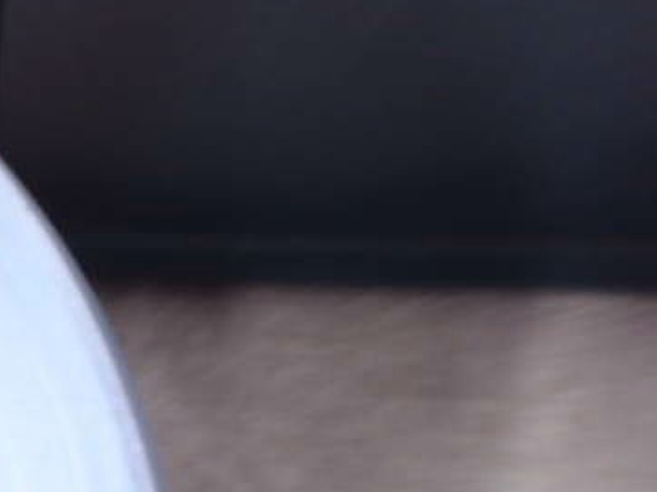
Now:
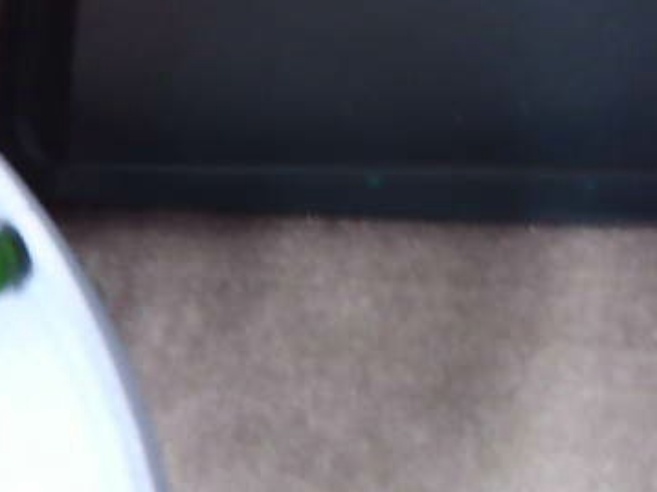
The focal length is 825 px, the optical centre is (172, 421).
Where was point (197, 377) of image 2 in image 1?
hidden
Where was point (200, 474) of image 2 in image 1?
out of view
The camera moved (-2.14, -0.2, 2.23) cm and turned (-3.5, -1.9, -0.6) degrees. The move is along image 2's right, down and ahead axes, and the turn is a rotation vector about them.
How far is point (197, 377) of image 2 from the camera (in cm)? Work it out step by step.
Match in image 1: hidden, so can't triangulate
Estimated depth ≈ 24.0 cm
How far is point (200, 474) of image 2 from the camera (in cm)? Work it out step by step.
Match in image 1: out of view, so can't triangulate
Estimated depth ≈ 24.1 cm
